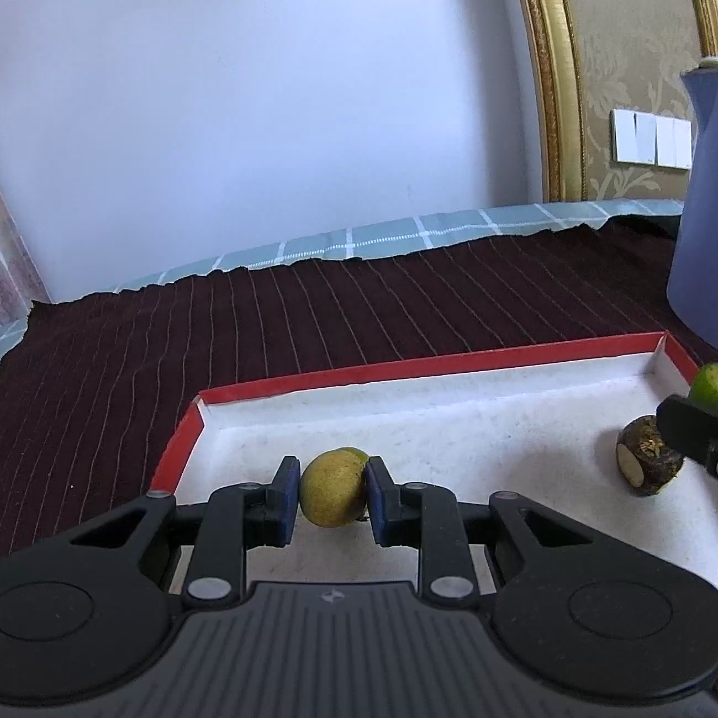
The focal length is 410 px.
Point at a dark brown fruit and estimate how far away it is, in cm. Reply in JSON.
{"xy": [648, 460], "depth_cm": 15.6}
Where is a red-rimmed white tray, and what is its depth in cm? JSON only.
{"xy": [423, 367], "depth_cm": 23.6}
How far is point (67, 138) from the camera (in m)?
0.675
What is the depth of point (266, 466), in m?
0.241
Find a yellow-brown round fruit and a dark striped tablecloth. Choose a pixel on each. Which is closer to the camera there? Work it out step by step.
Yellow-brown round fruit: at (332, 489), depth: about 12.9 cm
Dark striped tablecloth: at (281, 332), depth: about 35.6 cm
Comparison: 12.9 < 35.6
Answer: yellow-brown round fruit
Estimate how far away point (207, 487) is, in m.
0.234
